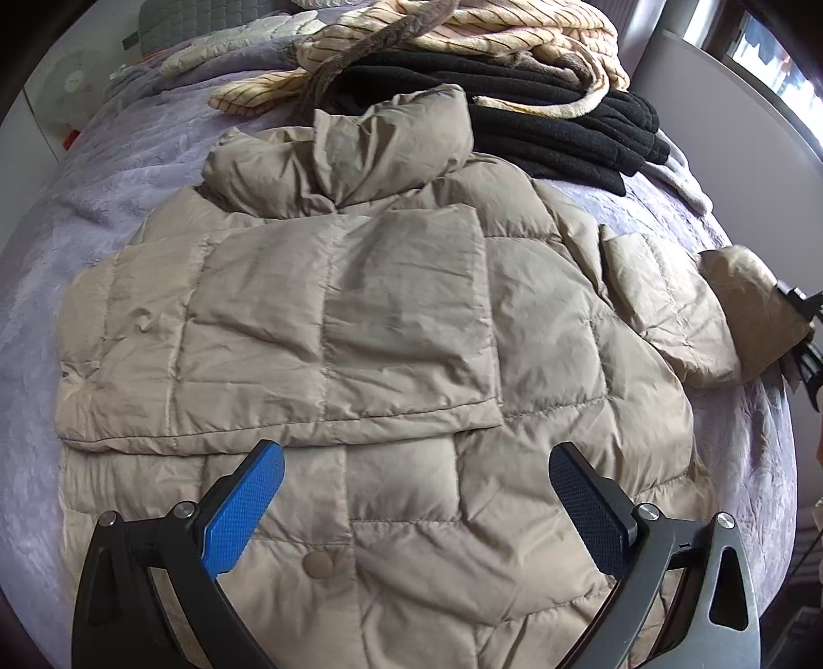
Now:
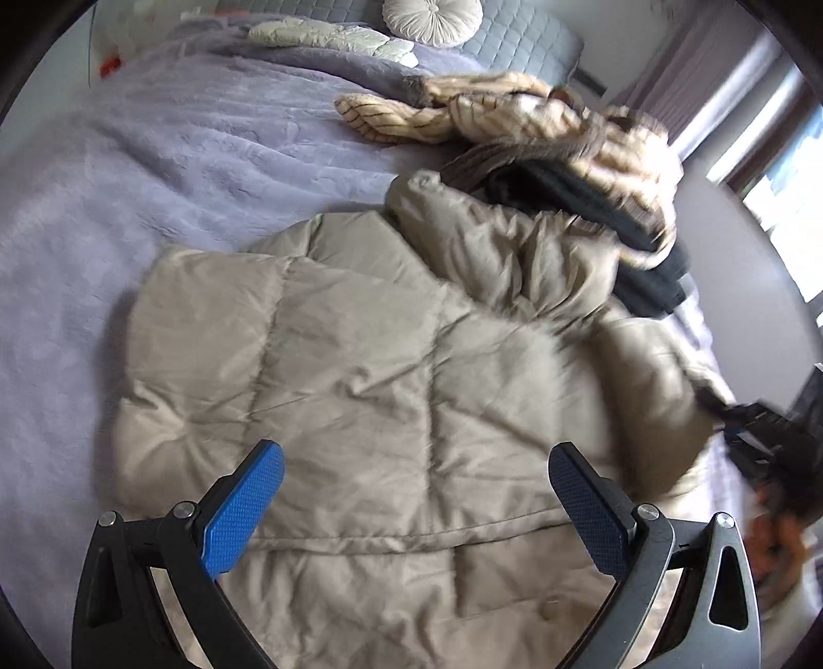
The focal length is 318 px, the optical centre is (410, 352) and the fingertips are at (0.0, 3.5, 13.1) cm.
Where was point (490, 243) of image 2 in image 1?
[269, 159]
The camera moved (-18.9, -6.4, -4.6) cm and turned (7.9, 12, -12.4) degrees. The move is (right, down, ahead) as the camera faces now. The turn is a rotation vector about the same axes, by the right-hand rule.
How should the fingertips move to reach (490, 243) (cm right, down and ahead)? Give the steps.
Same point in image 1: (269, 159)
Lens distortion: too large to triangulate
Depth ~ 25.1 cm
Right of the camera ~ 6.8 cm
Down from the camera ~ -9.2 cm
Offset = (right, down, depth) - fingertips = (6.8, -9.2, 25.1) - (0.0, 3.5, 13.1) = (6.8, -12.7, 12.0) cm
Is that point where the fingertips would close? no
